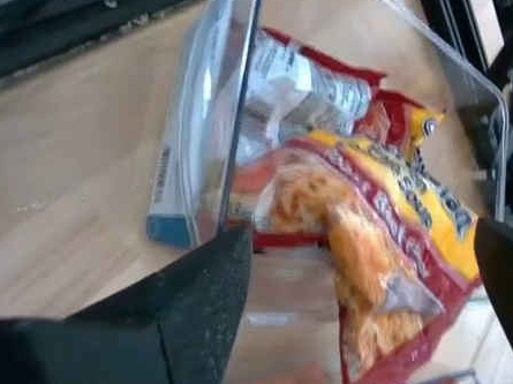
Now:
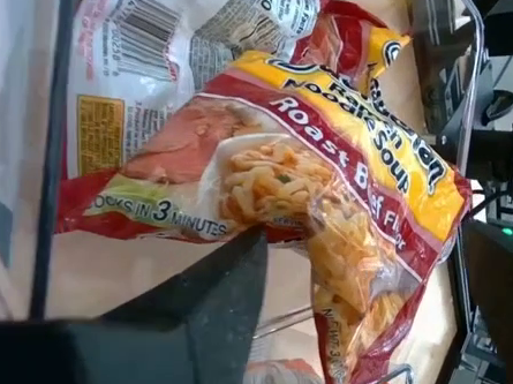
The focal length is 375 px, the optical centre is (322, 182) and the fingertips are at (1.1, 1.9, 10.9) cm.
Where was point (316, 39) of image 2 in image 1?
[369, 119]
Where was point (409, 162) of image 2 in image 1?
[433, 205]
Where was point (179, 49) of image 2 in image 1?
[272, 129]
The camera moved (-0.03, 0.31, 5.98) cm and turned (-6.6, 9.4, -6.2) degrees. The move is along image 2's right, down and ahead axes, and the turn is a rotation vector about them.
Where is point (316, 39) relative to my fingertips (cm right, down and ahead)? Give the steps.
In image 1: (369, 119)
Lens distortion: small
With the camera's turn undone = (369, 119) rotated by (6.6, -9.4, 6.2) degrees = (317, 76)
Shift in y = 76 - 39 = 37 px
Pixels from centre = 76 - 182 = -106 px
Depth = (focal length × move down - pixels from centre × move ahead) / shift = (375 × 0.31 - (-106) × 5.98) / 37 = (116.25 - (-633.88)) / 37 = 750.13 / 37 = 20.3 cm
Right of the camera = (x - centre x) × depth / focal length = (316 - 322) × 20.3 / 375 = -0.3 cm
Down from the camera = (y - centre y) × depth / focal length = (39 - 182) × 20.3 / 375 = -7.7 cm
From the fingertips = (right, down, depth) - fingertips = (-0.3, -7.7, 20.3) - (1.1, 1.9, 10.9) = (-1.4, -9.6, 9.4) cm
Would closing now pinch that exact spot? no
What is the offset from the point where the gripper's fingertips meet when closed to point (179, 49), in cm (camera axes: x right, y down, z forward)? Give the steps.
In image 1: (272, 129)
Lens distortion: small
With the camera's turn undone = (272, 129) rotated by (6.6, -9.4, 6.2) degrees = (214, 72)
Shift in x = 214 - 179 = 35 px
Pixels from centre = 214 - 322 = -108 px
Depth = (focal length × move right - pixels from centre × move ahead) / shift = (375 × (-0.03) - (-108) × 5.98) / 35 = (-11.25 - (-645.84)) / 35 = 634.59 / 35 = 18.1 cm
Right of the camera = (x - centre x) × depth / focal length = (179 - 322) × 18.1 / 375 = -6.9 cm
Down from the camera = (y - centre y) × depth / focal length = (49 - 182) × 18.1 / 375 = -6.4 cm
From the fingertips = (right, down, depth) - fingertips = (-6.9, -6.4, 18.1) - (1.1, 1.9, 10.9) = (-8.0, -8.3, 7.2) cm
Would closing now pinch that exact spot? no
